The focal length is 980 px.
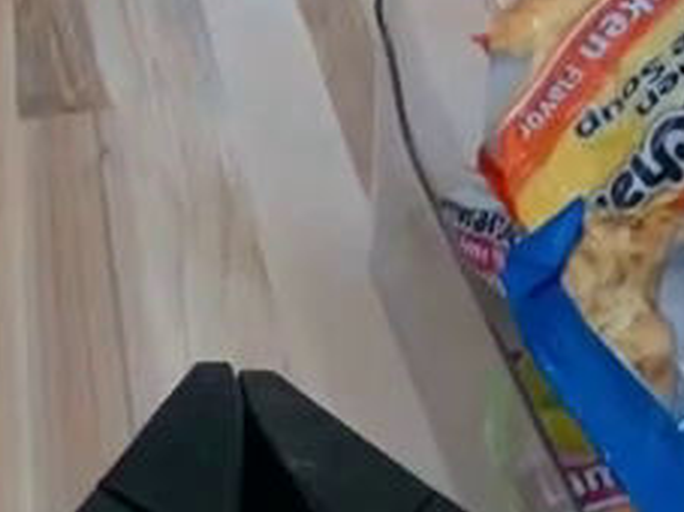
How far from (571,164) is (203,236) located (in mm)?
164

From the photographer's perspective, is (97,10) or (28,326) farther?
(97,10)

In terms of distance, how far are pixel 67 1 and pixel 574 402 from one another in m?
0.326

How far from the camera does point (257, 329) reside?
0.340 m

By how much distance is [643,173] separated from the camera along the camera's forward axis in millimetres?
230

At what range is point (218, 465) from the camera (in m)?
0.078

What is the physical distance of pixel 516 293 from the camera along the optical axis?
230 millimetres

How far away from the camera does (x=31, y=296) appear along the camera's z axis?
1.110ft

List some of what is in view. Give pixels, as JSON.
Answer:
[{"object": "clear container", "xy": [435, 149]}]

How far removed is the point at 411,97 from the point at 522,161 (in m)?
0.041

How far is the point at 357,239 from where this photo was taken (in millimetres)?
371

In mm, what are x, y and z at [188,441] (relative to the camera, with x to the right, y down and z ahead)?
(-13, 16, 83)

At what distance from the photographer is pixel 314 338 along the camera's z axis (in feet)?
1.120

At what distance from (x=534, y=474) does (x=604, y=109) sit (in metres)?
0.094

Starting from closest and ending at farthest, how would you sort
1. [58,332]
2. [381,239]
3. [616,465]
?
[616,465]
[58,332]
[381,239]

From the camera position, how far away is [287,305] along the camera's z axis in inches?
13.72

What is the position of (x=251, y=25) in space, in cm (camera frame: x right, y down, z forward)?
(-4.2, -10.5, 44.6)

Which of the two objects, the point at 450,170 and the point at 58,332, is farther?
the point at 58,332
